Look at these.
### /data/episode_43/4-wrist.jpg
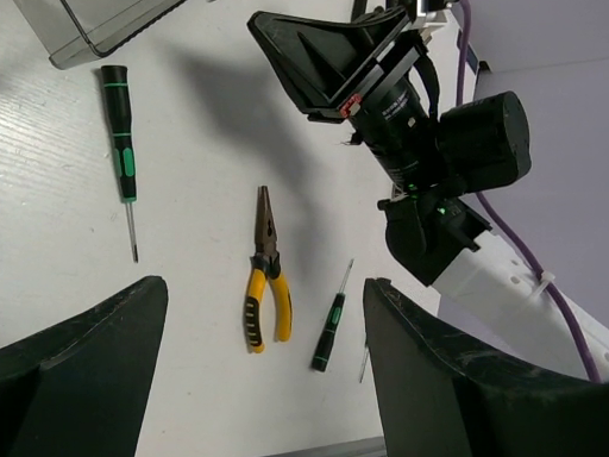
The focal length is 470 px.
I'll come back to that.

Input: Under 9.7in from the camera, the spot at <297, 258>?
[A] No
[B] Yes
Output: A
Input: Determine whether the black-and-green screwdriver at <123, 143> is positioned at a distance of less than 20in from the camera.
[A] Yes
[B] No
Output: A
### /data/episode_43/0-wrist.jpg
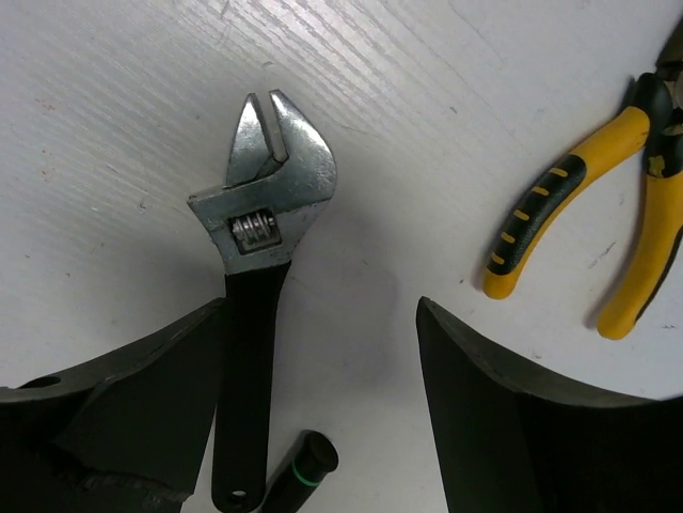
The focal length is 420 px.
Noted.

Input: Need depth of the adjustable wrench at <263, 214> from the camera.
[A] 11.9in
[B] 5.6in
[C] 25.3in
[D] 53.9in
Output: B
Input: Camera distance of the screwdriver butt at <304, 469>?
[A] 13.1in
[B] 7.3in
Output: B
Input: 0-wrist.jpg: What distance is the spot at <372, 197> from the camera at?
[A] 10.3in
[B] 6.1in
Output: B
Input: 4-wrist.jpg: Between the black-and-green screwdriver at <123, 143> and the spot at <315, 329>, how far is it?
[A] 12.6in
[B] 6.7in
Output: A
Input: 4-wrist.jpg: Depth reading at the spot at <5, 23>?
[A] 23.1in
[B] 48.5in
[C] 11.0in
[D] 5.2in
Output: C
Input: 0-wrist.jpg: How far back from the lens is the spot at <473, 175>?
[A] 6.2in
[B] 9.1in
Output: A
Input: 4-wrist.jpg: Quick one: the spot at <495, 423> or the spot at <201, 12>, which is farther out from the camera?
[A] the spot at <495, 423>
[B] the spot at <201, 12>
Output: B
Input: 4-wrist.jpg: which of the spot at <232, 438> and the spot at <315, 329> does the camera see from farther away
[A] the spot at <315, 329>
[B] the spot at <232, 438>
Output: A
